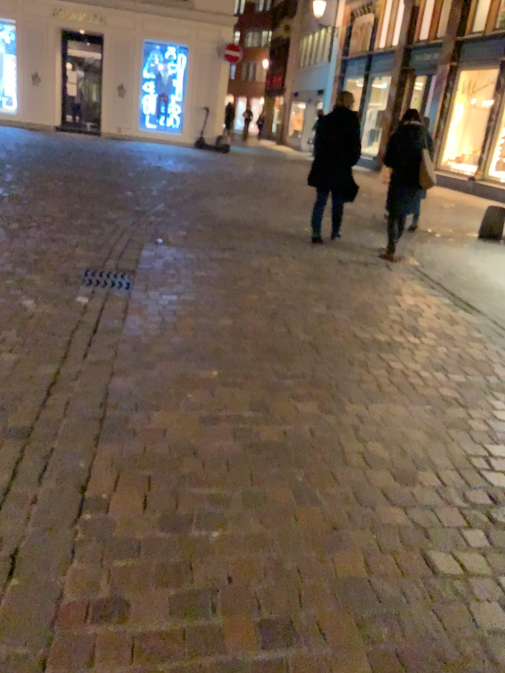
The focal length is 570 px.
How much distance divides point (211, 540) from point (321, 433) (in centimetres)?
86

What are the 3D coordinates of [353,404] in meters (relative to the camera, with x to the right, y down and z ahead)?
(0.50, 0.34, 2.86)

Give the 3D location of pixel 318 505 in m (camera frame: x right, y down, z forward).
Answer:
(0.24, 0.61, 2.08)

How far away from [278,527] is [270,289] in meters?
2.76

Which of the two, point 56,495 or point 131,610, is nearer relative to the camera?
point 131,610

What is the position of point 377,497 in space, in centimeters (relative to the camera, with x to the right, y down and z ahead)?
(47, 61, 216)

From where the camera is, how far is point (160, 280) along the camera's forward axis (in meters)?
4.43

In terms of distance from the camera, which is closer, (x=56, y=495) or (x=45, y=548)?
(x=45, y=548)

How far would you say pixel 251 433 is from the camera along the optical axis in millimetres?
2509

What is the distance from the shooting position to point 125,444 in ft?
7.67

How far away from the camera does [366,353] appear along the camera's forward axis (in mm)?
3512

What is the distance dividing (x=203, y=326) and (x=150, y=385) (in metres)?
0.88

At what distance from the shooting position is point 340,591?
5.59 feet

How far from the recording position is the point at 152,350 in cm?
322

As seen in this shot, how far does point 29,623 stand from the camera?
1527 millimetres

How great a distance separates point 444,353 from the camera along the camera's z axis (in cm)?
370

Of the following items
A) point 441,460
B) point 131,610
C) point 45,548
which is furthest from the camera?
point 441,460

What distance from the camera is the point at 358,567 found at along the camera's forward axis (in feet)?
5.92

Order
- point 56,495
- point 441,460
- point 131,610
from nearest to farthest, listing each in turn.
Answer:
point 131,610
point 56,495
point 441,460

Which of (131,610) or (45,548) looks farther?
(45,548)

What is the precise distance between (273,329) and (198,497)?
180 cm

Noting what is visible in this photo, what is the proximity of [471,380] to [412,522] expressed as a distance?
1525 mm

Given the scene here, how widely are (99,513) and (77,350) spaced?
1.37 metres
